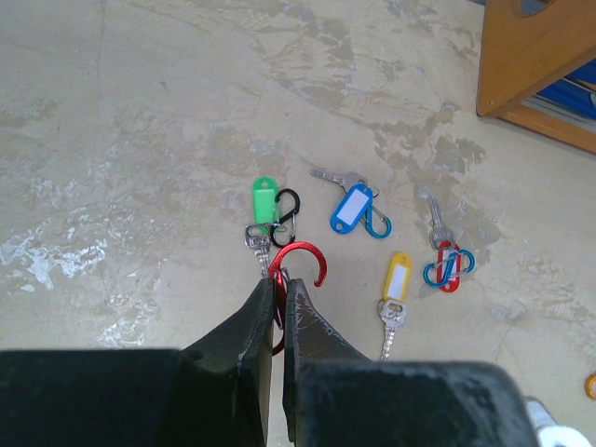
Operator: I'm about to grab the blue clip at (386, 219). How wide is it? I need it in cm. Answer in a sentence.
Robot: The physical width of the blue clip at (386, 219) comes out to 2.9 cm.
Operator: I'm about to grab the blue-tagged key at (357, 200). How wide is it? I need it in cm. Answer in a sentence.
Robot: The physical width of the blue-tagged key at (357, 200) comes out to 2.2 cm.
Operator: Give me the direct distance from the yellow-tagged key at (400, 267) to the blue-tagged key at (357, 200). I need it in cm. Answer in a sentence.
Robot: The real-world distance between the yellow-tagged key at (400, 267) and the blue-tagged key at (357, 200) is approximately 7.3 cm.
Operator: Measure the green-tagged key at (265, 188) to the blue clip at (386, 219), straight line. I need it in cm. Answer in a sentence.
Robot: From the green-tagged key at (265, 188) to the blue clip at (386, 219) it is 11.2 cm.
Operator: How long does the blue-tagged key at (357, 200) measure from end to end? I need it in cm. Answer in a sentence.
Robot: Along its longest axis, the blue-tagged key at (357, 200) measures 4.8 cm.
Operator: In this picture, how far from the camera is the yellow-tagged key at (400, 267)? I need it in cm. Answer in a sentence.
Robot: The yellow-tagged key at (400, 267) has a depth from the camera of 32.6 cm.
